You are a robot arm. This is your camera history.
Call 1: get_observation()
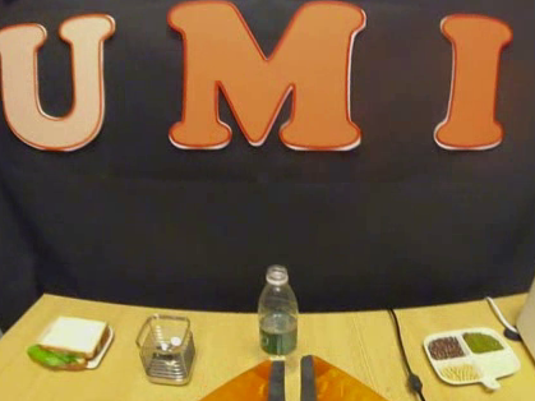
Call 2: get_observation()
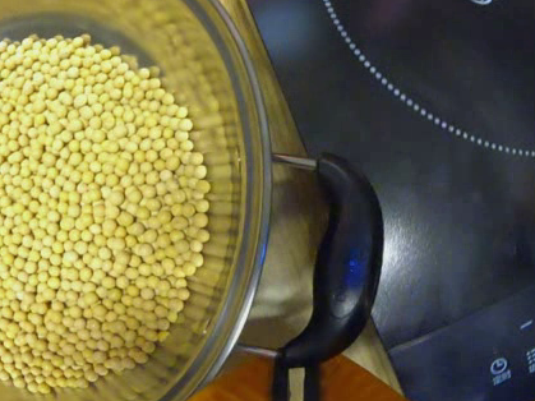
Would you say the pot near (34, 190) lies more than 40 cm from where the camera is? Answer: No
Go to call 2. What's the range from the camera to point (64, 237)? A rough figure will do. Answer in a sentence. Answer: Looking through the camera, point (64, 237) is about 19 cm away.
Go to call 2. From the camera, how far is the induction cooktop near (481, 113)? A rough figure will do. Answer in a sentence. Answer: Looking through the camera, the induction cooktop near (481, 113) is about 15 cm away.
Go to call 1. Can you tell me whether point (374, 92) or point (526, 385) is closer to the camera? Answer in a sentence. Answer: Between point (374, 92) and point (526, 385), the one more in the foreground is point (526, 385).
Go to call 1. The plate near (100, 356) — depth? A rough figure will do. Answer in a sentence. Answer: The plate near (100, 356) is at a depth of 64 cm.
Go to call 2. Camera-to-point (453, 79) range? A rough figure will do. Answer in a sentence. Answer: The distance between the lens and point (453, 79) is 16 cm.
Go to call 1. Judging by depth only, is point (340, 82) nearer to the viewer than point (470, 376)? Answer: No
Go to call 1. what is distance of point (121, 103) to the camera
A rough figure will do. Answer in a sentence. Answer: The camera is separated from point (121, 103) by 73 cm.
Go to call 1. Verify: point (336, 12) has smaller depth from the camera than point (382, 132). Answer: Yes
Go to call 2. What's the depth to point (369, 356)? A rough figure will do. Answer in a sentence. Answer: The scene depth at point (369, 356) is 18 cm.
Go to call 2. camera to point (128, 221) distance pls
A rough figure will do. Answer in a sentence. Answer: The image puts point (128, 221) at a depth of 19 cm.
